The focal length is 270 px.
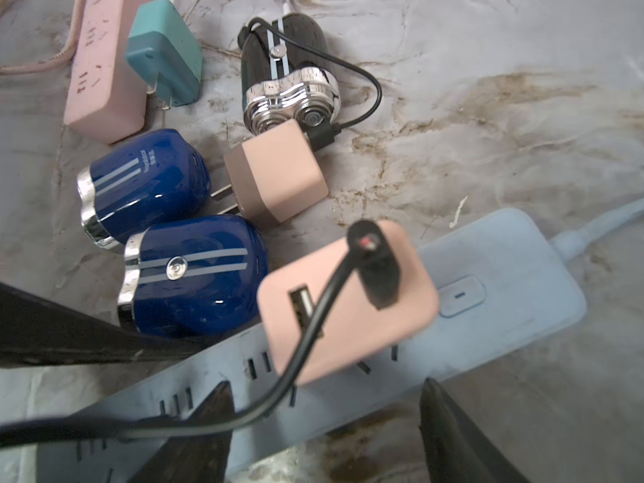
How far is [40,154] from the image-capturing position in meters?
0.226

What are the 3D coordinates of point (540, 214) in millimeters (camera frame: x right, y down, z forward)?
(103, -12, 126)

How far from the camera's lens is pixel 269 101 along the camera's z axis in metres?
0.141

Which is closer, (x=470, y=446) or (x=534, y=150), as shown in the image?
(x=470, y=446)

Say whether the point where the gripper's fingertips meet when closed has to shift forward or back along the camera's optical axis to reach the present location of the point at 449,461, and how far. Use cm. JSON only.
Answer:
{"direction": "back", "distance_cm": 2.1}

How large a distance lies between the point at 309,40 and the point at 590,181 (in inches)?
6.16

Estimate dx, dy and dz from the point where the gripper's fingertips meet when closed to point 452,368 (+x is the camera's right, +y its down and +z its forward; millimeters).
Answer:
(46, -6, 5)

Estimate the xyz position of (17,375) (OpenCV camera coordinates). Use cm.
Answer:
(-18.7, 7.7, 17.0)

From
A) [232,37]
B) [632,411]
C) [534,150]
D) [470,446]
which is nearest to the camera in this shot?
[470,446]

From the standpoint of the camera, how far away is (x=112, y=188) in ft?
0.487

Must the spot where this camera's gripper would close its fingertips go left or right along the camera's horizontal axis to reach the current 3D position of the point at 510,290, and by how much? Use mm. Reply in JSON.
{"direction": "right", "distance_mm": 69}

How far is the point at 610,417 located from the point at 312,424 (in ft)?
0.371

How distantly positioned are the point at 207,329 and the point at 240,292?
23 millimetres

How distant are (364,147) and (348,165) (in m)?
0.014

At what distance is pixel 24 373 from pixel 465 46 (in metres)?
0.326

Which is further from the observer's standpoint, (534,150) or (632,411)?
(534,150)

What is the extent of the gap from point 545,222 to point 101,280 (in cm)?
25.3

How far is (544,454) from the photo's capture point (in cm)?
10.2

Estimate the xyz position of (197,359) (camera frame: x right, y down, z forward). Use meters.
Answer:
(-0.054, 0.048, 0.118)

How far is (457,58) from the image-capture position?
6.26 inches

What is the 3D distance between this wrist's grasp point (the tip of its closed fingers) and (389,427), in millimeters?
42

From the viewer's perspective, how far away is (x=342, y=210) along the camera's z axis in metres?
0.149

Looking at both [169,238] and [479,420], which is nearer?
[479,420]

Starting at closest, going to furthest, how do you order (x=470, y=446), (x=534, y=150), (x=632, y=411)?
(x=470, y=446), (x=632, y=411), (x=534, y=150)

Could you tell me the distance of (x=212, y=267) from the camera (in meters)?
0.124

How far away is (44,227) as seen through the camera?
0.659 ft

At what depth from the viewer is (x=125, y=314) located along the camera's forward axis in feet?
0.409
